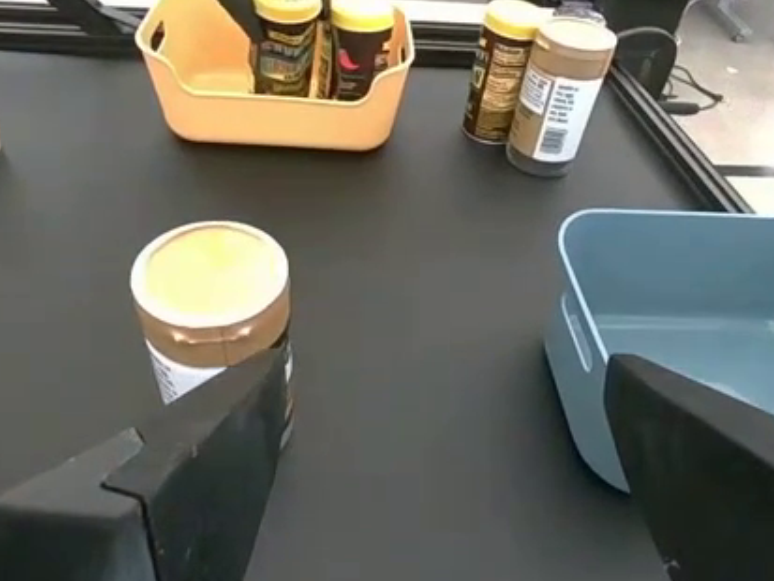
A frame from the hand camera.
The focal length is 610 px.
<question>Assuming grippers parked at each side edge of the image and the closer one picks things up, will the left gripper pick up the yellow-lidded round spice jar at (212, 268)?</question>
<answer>yes</answer>
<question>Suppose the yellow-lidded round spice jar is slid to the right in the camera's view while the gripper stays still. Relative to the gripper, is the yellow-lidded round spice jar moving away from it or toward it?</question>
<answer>toward it</answer>
